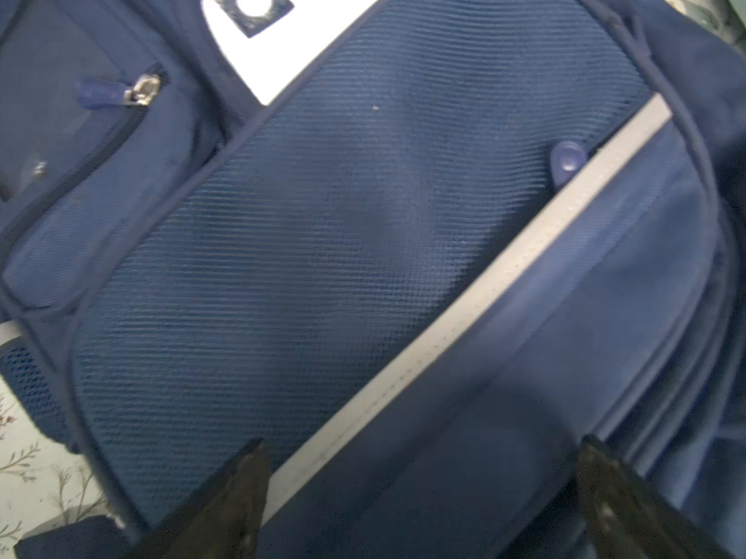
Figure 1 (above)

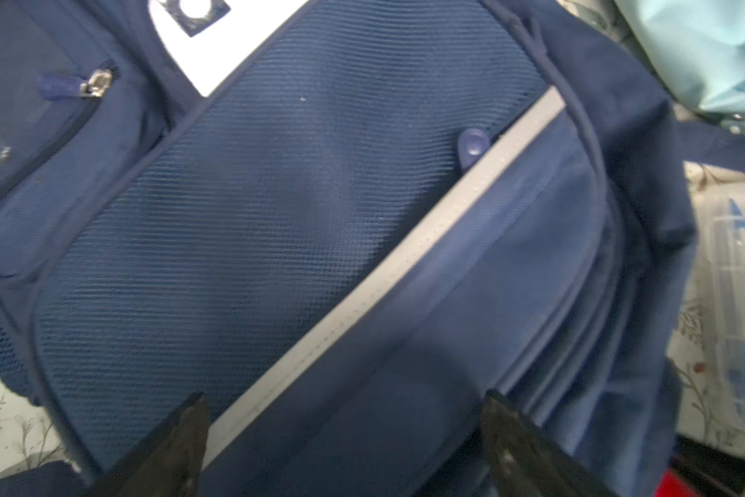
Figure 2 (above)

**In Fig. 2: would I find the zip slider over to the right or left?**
Left.

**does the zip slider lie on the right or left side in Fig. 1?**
Left.

